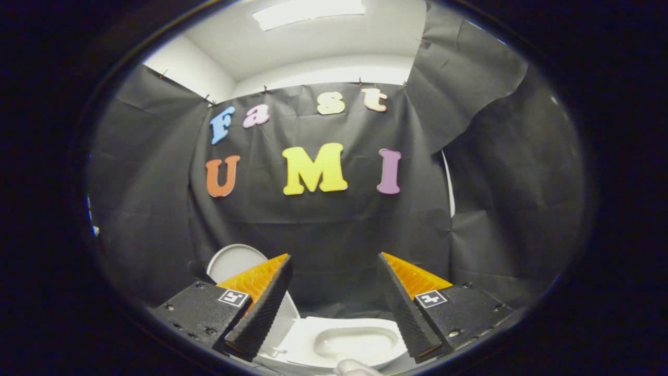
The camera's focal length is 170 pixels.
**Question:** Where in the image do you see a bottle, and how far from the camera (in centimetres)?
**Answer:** This image doesn't seem to have a bottle in it.

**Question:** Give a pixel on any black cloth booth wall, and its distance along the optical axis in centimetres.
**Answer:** (x=323, y=230), 98 centimetres

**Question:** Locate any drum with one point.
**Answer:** I don't see any drum in this image.

